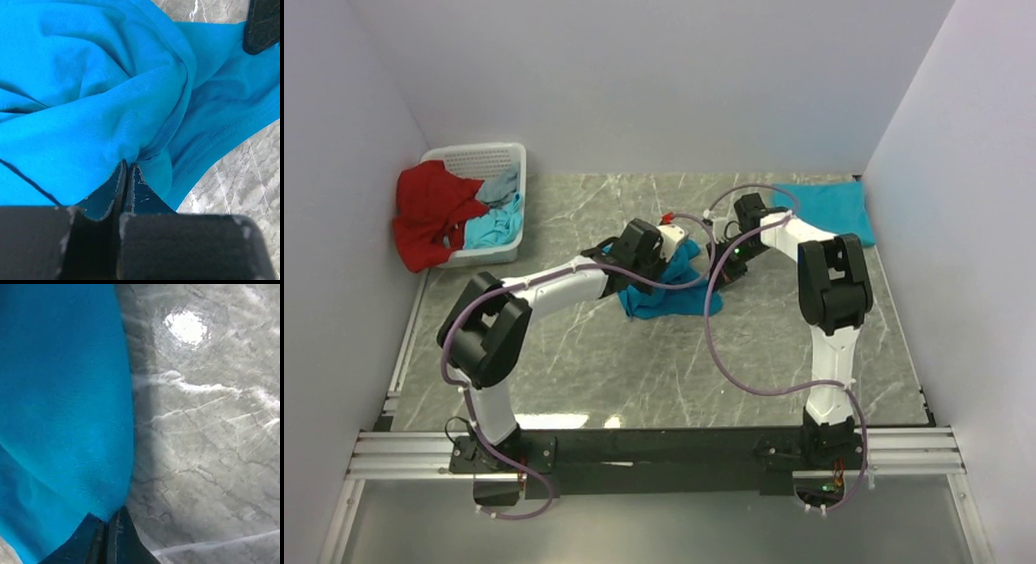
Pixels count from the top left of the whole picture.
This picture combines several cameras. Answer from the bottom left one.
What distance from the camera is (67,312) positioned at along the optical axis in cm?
11.6

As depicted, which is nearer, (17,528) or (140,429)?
(140,429)

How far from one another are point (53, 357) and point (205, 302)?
0.044 metres

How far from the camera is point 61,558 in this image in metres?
0.092

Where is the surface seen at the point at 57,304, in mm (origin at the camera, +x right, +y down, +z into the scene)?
(-23, -33, 115)

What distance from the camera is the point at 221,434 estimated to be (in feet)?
0.393

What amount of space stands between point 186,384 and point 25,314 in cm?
4.9

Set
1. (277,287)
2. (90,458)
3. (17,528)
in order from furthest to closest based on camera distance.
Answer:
(17,528)
(90,458)
(277,287)

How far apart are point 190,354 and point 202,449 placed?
0.028m

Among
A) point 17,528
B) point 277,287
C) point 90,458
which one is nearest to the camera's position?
point 277,287

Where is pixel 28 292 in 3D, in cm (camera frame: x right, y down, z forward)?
(-3.0, -3.6, 11.5)

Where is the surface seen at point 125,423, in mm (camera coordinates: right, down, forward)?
(-4, 0, 123)

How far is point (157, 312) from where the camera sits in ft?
0.385

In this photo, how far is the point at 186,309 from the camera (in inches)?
4.46

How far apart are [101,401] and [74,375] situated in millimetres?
10

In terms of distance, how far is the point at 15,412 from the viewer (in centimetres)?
12.8

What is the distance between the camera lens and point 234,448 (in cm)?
11.9

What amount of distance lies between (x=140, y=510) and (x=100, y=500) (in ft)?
0.068

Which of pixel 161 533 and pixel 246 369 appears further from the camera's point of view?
pixel 161 533

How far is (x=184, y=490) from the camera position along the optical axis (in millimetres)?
133

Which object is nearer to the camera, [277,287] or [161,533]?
[277,287]

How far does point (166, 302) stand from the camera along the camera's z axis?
0.115 metres
